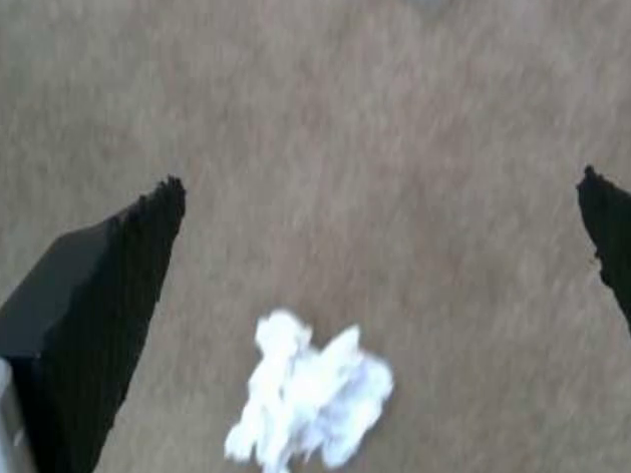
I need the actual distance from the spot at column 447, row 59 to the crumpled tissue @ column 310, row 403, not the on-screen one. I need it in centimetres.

Roughly 21.7 cm

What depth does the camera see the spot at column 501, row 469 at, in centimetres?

Roughly 30.0 cm

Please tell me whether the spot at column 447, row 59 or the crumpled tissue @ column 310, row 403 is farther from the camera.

The spot at column 447, row 59

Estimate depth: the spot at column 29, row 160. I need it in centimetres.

Roughly 35.5 cm

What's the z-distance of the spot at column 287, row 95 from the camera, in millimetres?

Roughly 362 mm

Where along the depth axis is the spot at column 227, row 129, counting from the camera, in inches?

Roughly 14.1 in

